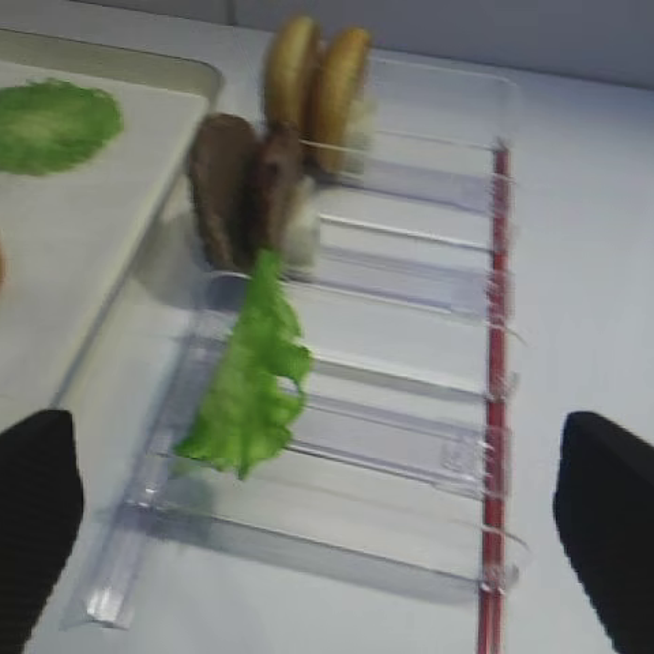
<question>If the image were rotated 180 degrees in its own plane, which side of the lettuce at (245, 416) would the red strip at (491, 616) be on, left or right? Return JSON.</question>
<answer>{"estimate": "left"}</answer>
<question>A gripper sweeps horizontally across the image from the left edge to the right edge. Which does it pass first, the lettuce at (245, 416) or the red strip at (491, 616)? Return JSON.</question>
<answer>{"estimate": "the lettuce"}</answer>
